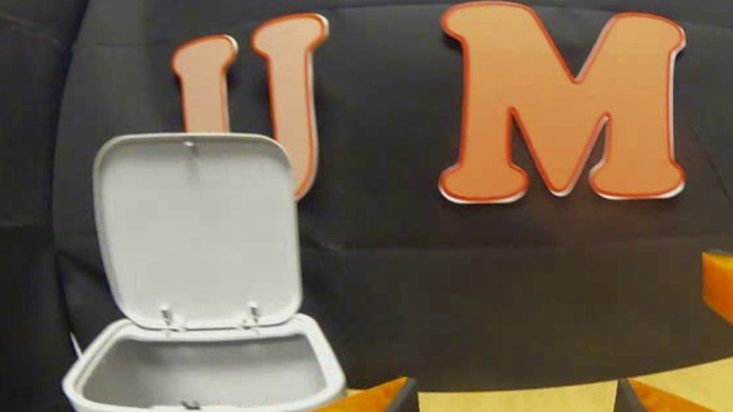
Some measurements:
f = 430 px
- Report the depth value at pixel [668, 385].
- 53.9 cm
- Say the depth of pixel [260, 166].
- 42.3 cm
- What's the range from the camera to pixel [341, 335]?
- 70.6 cm
